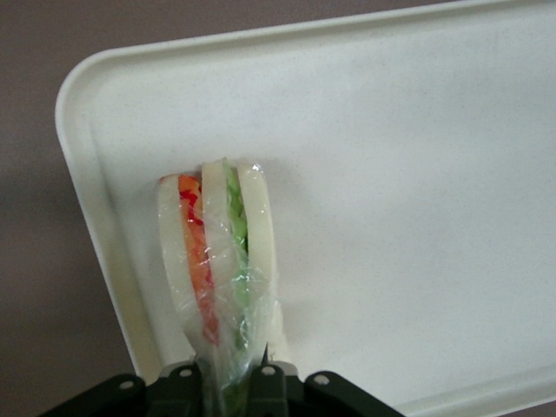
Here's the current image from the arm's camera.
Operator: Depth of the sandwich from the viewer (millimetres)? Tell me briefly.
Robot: Roughly 133 millimetres from the viewpoint.
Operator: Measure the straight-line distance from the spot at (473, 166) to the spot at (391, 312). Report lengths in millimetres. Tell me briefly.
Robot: 105 millimetres or so.
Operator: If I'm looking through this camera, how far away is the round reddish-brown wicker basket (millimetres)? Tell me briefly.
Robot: I can't see the round reddish-brown wicker basket here.
